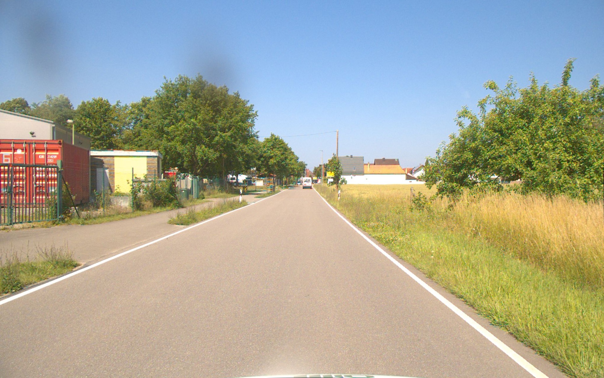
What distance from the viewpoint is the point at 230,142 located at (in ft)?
185

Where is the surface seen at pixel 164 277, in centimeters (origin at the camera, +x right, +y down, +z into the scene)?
(-231, 142, 827)

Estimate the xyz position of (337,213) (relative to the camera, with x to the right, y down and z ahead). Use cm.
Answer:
(158, 137, 2664)

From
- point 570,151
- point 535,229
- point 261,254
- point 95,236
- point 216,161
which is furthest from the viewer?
point 216,161

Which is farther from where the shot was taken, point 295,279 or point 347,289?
point 295,279

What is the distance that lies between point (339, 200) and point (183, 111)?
1175 inches

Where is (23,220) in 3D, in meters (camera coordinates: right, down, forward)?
(-10.08, 1.16, 18.05)

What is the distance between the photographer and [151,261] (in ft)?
32.7

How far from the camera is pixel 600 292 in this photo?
605cm

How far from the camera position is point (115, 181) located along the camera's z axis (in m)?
43.2

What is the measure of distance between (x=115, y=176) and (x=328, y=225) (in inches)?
1171

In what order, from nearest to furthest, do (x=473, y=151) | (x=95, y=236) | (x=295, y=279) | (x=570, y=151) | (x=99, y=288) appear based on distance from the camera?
(x=99, y=288), (x=295, y=279), (x=95, y=236), (x=570, y=151), (x=473, y=151)

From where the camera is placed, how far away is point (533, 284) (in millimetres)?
6863

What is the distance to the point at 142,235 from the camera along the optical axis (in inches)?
586

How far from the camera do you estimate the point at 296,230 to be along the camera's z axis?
16975 mm

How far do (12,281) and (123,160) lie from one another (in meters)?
38.1

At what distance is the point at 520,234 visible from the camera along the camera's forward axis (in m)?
10.7

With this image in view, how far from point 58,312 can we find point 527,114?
55.6ft

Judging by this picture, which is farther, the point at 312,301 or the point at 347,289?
the point at 347,289

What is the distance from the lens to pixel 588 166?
1607 cm

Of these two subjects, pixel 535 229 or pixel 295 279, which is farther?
pixel 535 229

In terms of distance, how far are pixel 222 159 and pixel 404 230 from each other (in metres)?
50.8

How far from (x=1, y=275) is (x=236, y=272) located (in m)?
3.70
